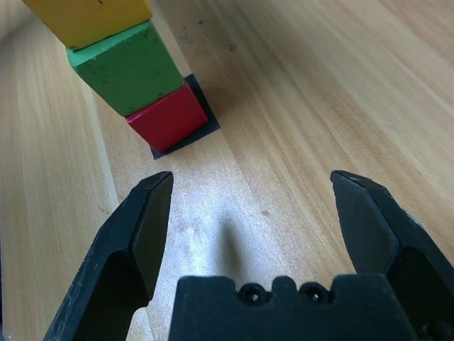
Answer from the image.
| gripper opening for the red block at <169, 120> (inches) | 1.6 |
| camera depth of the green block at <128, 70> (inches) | 5.1 |
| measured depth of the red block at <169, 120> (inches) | 6.6 |
